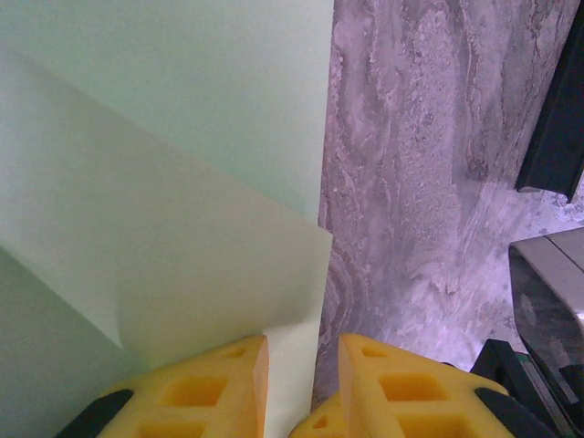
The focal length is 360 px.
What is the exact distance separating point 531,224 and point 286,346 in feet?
1.88

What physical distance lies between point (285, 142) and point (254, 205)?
17mm

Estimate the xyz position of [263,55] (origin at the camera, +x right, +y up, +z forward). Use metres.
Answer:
(-0.007, 0.034, 0.073)

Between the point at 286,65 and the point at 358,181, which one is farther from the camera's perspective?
the point at 358,181

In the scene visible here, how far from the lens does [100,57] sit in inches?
2.08

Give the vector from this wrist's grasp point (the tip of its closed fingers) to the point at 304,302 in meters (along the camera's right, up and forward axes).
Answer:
(0.001, 0.010, 0.016)

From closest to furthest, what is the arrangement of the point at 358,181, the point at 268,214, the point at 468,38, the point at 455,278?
the point at 268,214 → the point at 358,181 → the point at 468,38 → the point at 455,278

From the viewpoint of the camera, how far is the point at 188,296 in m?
0.07

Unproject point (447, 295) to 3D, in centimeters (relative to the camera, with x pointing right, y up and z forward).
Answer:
(11.5, -5.7, 27.1)

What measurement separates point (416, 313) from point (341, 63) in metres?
0.17

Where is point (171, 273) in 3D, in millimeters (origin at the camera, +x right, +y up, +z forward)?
(-24, -10, 69)

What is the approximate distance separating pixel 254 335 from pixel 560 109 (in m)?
0.35

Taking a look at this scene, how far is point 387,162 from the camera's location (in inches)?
5.14

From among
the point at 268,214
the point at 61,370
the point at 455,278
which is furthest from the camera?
the point at 455,278

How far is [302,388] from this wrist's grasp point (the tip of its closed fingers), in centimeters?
4.3

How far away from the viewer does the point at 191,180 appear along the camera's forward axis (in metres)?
0.07

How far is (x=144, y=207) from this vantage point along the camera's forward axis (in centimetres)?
6.3

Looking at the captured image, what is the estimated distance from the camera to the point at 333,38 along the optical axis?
8.9 centimetres

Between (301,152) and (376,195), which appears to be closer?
(301,152)

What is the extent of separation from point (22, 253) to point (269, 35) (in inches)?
2.32

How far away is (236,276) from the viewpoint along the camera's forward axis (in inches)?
3.22

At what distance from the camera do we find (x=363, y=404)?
60 millimetres

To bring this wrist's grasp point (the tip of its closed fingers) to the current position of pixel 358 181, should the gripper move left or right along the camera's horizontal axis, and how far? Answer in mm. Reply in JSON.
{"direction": "right", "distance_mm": 19}

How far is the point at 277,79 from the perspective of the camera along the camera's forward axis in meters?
0.08

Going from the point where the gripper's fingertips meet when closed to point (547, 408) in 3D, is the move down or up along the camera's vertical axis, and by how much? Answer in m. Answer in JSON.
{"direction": "down", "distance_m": 0.030}

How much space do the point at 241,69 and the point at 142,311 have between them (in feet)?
0.17
